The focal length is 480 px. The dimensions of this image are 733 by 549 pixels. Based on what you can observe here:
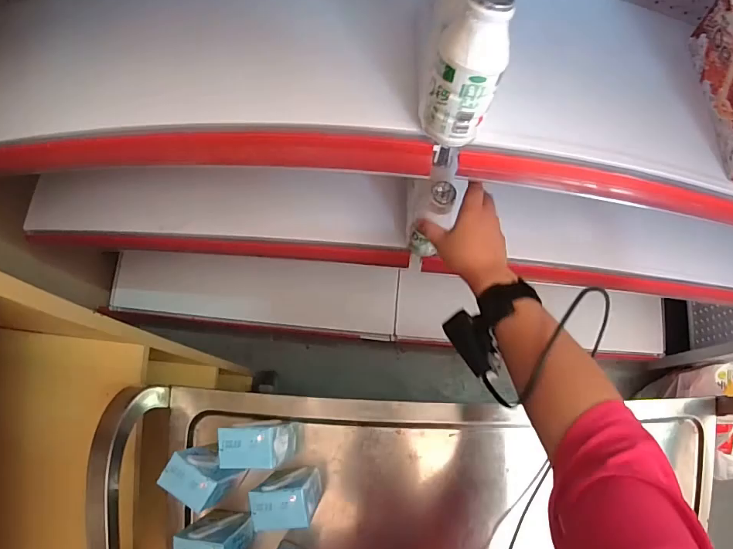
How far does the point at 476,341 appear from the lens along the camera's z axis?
439 mm

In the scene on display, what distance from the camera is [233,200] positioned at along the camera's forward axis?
2.241 ft

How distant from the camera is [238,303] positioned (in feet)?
3.49

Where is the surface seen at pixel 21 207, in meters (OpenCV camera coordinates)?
(-0.607, -0.129, 0.674)

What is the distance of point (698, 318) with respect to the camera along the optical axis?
1.04 metres

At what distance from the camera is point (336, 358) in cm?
117.8

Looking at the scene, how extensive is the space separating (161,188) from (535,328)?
1.884 feet

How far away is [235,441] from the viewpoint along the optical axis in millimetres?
379

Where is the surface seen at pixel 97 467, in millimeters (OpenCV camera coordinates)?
(-240, 170, 349)

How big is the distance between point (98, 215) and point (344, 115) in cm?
51.1

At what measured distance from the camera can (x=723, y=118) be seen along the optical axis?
15.58 inches

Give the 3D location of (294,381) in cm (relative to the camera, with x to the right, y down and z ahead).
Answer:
(-18.0, 26.7, 116.6)

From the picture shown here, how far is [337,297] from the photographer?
107.5 centimetres

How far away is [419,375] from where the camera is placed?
120.2 cm
